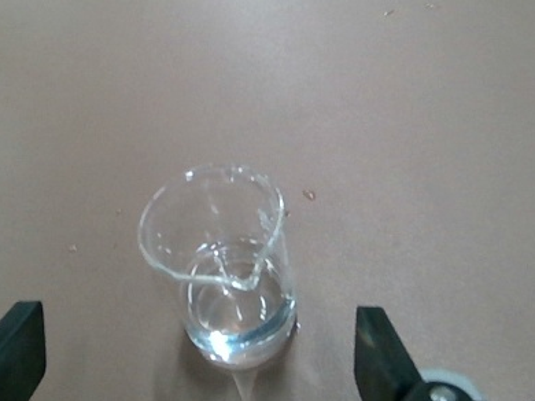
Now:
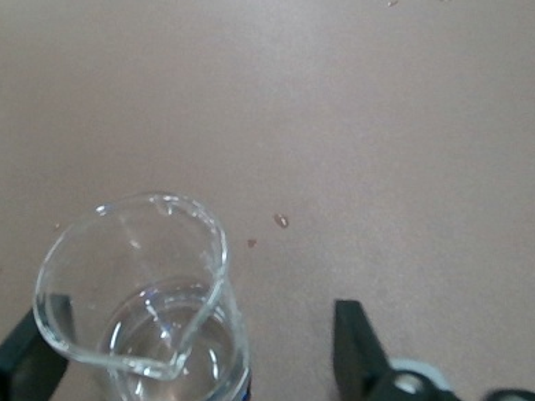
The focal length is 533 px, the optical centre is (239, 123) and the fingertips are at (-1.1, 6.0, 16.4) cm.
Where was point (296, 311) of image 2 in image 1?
[328, 262]
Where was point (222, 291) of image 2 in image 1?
[280, 234]
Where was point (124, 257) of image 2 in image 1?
[200, 215]
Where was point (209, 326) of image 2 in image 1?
[260, 273]
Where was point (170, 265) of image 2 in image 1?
[234, 222]
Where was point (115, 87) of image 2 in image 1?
[151, 94]
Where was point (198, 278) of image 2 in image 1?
[255, 232]
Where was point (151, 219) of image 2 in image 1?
[220, 185]
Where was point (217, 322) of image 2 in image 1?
[268, 272]
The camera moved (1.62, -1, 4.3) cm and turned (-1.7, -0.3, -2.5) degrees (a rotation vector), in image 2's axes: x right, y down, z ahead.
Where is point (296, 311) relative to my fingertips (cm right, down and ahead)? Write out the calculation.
Same point in image 1: (328, 262)
Lens distortion: small
Without the rotation = (328, 262) rotated by (1.7, 0.3, 2.5) degrees = (324, 249)
Parallax in y = 249 - 311 = -62 px
Pixels from centre = 249 - 123 = 126 px
Depth = (focal length * move down - pixels from centre * move ahead) / parallax = (533 * (-1) - 126 * 4.3) / (-62) = (-533 - 541.8) / (-62) = -1074.8 / (-62) = 17.3 cm
Right of the camera = (x - centre x) * depth / focal length = (296 - 239) * 17.3 / 533 = 1.9 cm
Down from the camera = (y - centre y) * depth / focal length = (311 - 123) * 17.3 / 533 = 6.1 cm
From the fingertips = (right, down, depth) - fingertips = (1.9, 6.1, 17.3) - (-1.1, 6.0, 16.4) = (3.0, 0.1, 0.9) cm
Between the fingers? maybe
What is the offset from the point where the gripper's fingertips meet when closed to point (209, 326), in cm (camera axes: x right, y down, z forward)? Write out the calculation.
Same point in image 1: (260, 273)
Lens distortion: small
Without the rotation = (260, 273) rotated by (1.7, 0.3, 2.5) degrees = (256, 257)
Parallax in y = 257 - 326 = -69 px
Pixels from centre = 257 - 123 = 134 px
Depth = (focal length * move down - pixels from centre * move ahead) / parallax = (533 * (-1) - 134 * 4.3) / (-69) = (-533 - 576.2) / (-69) = -1109.2 / (-69) = 16.1 cm
Right of the camera = (x - centre x) * depth / focal length = (209 - 239) * 16.1 / 533 = -0.9 cm
Down from the camera = (y - centre y) * depth / focal length = (326 - 123) * 16.1 / 533 = 6.1 cm
From the fingertips = (right, down, depth) - fingertips = (-0.9, 6.1, 16.1) - (-1.1, 6.0, 16.4) = (0.2, 0.1, -0.3) cm
Between the fingers? yes
